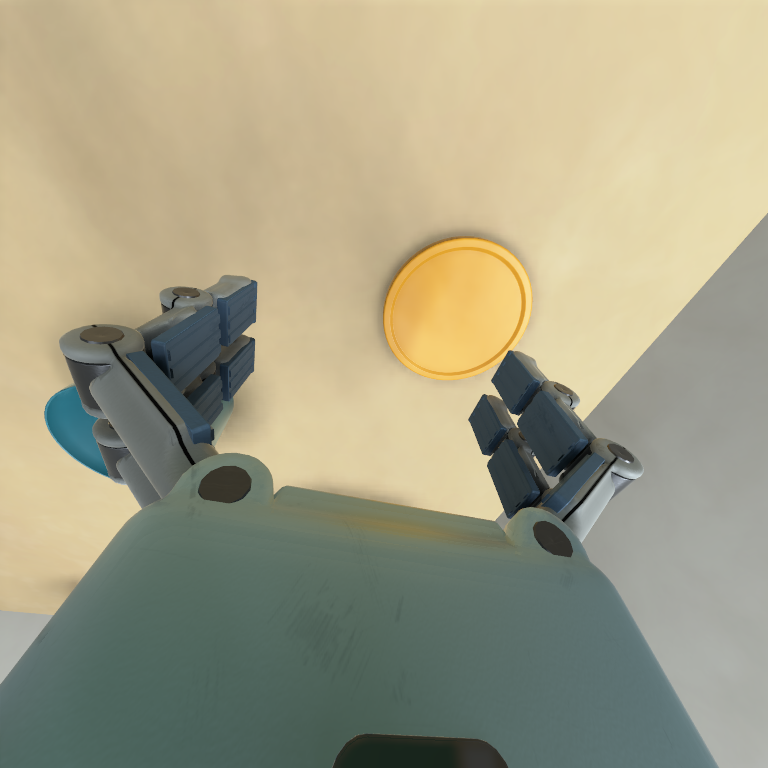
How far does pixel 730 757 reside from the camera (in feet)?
2.352

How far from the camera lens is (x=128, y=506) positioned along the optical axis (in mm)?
345

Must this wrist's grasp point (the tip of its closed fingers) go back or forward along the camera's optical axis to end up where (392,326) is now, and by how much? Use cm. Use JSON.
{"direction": "forward", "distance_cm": 6.2}

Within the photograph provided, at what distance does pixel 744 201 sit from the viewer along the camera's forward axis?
0.175 m

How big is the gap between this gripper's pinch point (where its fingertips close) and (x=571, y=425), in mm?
87

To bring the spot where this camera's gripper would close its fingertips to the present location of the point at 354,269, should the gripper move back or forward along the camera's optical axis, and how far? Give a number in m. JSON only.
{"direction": "forward", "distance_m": 0.048}

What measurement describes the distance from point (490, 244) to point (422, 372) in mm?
99

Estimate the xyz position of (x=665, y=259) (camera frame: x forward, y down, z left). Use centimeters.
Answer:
(19.3, -8.2, -18.6)

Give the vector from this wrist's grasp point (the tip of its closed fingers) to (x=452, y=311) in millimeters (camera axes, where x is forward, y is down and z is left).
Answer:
(57, -39, -51)

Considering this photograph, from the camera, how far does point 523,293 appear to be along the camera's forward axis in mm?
197

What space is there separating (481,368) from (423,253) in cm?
9.9

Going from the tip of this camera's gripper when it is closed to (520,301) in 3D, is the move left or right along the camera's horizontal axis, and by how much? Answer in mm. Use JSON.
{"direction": "right", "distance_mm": 97}

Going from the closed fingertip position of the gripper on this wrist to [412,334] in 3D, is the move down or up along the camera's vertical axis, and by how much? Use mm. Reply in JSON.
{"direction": "up", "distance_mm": 24}

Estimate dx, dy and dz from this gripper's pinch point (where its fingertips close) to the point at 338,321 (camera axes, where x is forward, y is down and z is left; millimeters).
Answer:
(68, -34, 31)

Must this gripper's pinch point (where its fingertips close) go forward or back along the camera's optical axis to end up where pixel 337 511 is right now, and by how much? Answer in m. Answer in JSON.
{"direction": "back", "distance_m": 0.095}

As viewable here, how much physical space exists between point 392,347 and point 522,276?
9.8cm

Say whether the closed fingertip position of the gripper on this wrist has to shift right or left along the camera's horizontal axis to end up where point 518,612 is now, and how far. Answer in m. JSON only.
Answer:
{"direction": "right", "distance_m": 0.023}

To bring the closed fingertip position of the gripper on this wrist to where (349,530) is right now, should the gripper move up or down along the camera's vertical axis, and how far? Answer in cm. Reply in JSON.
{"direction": "down", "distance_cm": 3.6}

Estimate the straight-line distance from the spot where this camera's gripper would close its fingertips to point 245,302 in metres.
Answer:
0.065

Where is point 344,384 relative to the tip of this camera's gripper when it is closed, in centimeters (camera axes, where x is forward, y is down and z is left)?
(10.0, 1.3, 3.1)
